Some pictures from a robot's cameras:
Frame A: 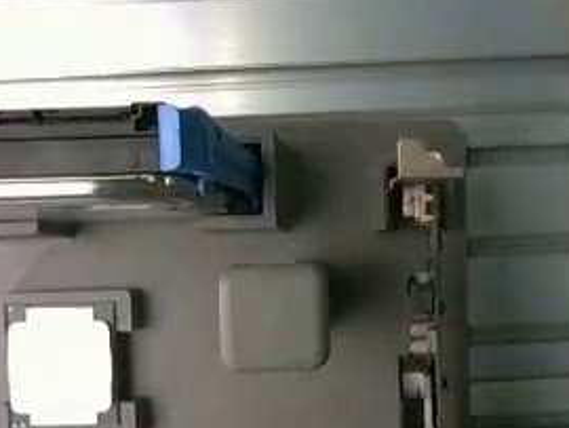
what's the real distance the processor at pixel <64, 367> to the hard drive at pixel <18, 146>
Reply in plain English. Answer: Approximately 15.9 centimetres.
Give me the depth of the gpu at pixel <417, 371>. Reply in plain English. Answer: Somewhere near 28.7 centimetres.
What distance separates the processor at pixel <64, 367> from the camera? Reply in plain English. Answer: Depth: 36.0 centimetres.
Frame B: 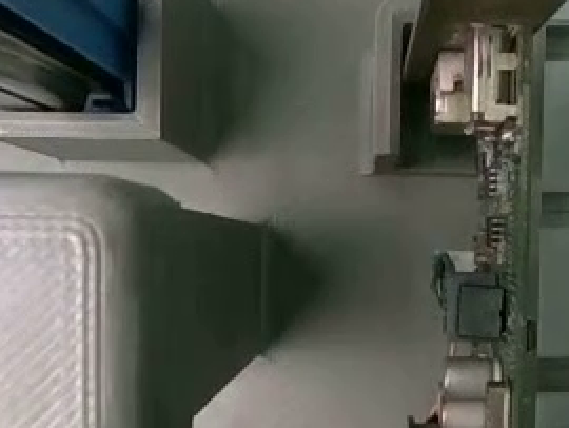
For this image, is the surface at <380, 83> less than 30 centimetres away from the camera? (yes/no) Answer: Yes.
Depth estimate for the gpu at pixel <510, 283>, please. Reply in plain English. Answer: Around 11.9 centimetres.
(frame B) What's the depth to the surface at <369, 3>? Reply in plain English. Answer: About 19.5 centimetres.
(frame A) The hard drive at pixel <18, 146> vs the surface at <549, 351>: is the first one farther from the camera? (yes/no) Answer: No.
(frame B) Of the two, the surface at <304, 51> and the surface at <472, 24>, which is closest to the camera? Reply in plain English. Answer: The surface at <472, 24> is closer.
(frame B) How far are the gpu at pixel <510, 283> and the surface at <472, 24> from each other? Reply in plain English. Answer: About 3.7 centimetres apart.
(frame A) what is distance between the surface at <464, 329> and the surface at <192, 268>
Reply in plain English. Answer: Looks like 12.2 centimetres.
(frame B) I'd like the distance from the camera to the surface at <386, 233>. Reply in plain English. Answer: Roughly 19.3 centimetres.
